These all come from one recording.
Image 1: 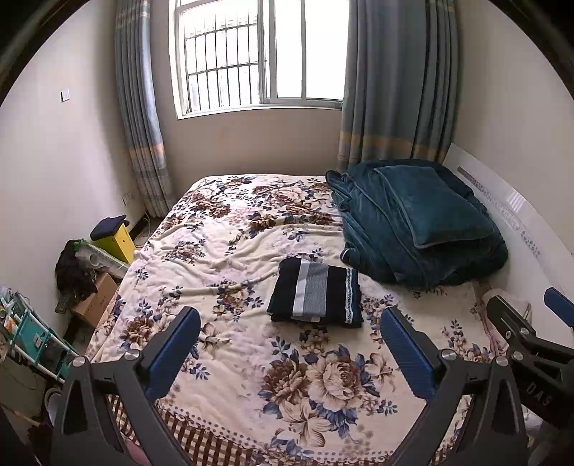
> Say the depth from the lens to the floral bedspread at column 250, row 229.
104.1 centimetres
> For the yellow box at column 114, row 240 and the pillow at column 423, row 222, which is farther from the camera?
the yellow box
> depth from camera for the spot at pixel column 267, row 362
57.9 centimetres
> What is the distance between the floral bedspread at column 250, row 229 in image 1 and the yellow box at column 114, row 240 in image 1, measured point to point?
107.8 centimetres
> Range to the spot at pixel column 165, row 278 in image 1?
79.8 centimetres
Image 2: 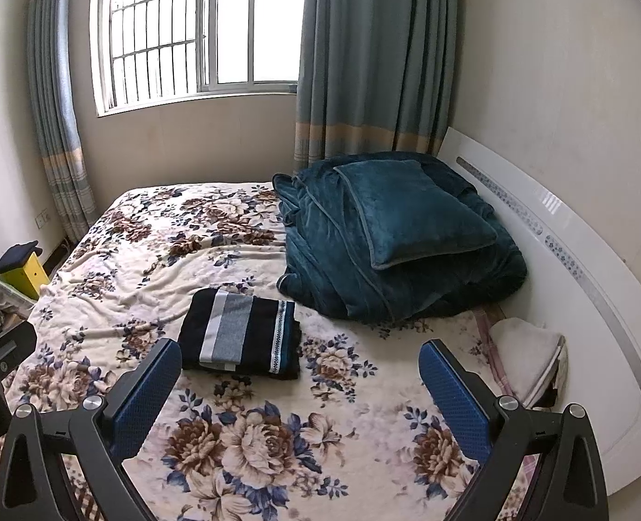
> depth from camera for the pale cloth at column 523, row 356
66.1 centimetres
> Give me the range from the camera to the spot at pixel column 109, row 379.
55.2 centimetres
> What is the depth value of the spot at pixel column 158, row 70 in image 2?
129.2 centimetres
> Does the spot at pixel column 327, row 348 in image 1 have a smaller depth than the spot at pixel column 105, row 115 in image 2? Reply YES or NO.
YES
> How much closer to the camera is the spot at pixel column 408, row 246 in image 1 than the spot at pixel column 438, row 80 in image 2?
53.7 centimetres
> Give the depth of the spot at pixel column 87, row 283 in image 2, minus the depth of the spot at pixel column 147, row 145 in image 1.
-60.5 centimetres
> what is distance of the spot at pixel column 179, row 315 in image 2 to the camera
77.1 centimetres
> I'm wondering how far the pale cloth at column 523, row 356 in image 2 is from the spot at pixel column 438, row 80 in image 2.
144.6 centimetres
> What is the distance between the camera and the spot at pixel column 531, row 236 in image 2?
84.2 centimetres
